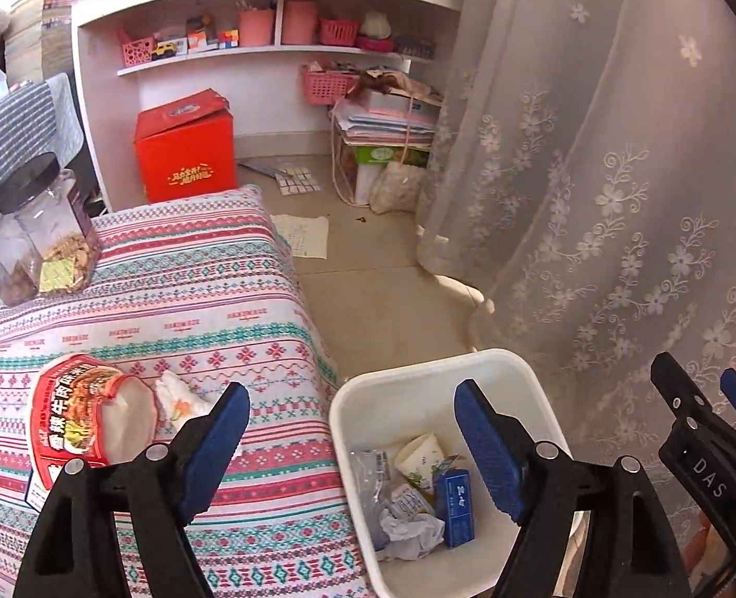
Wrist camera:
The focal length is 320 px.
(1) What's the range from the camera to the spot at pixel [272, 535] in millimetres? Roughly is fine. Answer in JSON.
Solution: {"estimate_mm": 182}
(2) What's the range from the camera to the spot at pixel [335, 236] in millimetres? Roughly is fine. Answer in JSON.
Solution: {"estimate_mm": 831}
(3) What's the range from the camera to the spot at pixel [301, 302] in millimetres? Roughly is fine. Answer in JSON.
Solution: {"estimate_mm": 360}
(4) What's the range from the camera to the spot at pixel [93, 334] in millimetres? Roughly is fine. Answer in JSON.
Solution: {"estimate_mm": 253}
